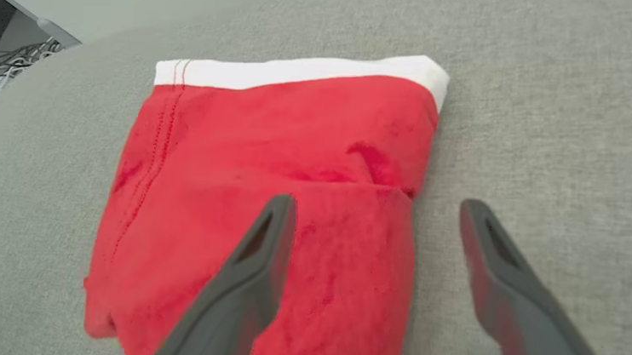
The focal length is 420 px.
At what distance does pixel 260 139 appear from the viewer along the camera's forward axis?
187 mm

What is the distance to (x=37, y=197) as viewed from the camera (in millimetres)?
349

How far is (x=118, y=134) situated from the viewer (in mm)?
333

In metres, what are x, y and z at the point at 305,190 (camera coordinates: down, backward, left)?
(0.004, -0.153, 0.003)

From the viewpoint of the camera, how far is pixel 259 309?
0.274 feet

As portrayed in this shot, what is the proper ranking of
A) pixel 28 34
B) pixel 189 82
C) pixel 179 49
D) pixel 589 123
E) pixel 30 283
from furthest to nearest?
pixel 28 34 → pixel 179 49 → pixel 30 283 → pixel 189 82 → pixel 589 123

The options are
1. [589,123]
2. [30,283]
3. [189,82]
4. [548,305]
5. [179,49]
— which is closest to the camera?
[548,305]

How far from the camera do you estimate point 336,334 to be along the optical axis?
0.136m

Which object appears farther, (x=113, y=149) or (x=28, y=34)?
(x=28, y=34)

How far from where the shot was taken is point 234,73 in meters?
0.218

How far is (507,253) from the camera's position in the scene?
84 mm

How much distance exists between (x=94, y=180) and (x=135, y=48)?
0.158 meters

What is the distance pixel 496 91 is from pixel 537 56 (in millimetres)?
27

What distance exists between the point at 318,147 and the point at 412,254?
0.056m

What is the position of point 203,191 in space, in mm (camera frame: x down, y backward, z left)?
(5, -176, 44)

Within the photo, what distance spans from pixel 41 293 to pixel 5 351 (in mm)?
39

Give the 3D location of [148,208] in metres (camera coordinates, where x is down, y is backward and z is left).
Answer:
(0.013, -0.196, 0.072)

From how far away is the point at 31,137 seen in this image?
41.7cm

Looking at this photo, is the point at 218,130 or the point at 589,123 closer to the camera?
the point at 589,123

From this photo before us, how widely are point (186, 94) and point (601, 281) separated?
0.203 meters

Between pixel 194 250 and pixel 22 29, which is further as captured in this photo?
pixel 22 29

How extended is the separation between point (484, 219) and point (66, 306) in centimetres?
26.2

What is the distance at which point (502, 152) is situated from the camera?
17.1 centimetres
